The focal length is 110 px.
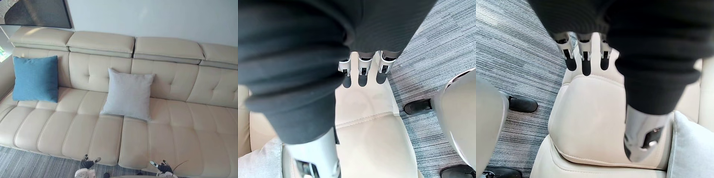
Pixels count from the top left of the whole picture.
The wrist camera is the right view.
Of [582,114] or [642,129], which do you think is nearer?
[642,129]

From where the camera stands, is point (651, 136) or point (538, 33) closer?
point (651, 136)

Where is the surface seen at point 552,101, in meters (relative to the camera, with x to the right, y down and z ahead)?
(-0.233, 0.049, 0.573)

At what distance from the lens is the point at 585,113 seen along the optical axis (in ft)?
0.861

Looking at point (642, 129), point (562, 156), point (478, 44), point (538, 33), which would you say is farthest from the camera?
point (538, 33)

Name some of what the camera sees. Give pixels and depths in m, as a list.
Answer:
- black ribbed cover (651, 55): 0.048 m

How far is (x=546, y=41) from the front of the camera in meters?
0.578

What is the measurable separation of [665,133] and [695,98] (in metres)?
0.296

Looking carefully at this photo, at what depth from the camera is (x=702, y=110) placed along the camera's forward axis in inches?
20.96

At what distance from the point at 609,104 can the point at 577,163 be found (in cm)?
14.6

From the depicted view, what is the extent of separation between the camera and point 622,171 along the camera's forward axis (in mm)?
276

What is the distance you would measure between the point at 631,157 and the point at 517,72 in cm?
59.1

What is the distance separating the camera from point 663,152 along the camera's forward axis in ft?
1.217

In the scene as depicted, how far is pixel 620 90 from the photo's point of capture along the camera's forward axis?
0.283m

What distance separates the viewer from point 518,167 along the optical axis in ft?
1.589

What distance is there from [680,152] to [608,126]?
27.1cm

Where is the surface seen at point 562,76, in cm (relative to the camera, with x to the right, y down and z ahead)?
(-19.3, -8.0, 60.2)

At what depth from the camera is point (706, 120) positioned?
0.511m
